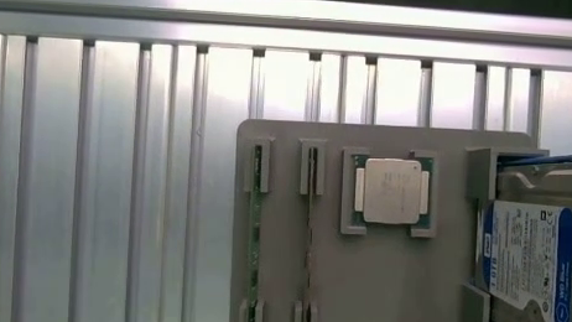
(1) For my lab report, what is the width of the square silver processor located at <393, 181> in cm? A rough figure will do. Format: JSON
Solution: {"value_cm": 4}
